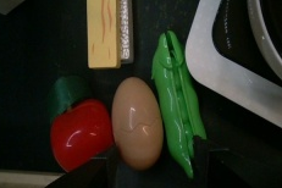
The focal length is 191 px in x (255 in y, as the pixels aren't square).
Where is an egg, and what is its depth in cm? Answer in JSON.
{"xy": [138, 122], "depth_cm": 14.6}
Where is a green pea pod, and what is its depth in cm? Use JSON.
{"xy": [178, 103], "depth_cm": 16.0}
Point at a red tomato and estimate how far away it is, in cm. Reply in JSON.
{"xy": [79, 135], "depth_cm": 15.8}
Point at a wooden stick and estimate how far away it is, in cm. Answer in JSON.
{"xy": [109, 12], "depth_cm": 16.1}
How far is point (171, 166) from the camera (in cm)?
19.0
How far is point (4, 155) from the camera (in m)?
0.22
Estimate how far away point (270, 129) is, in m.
0.17
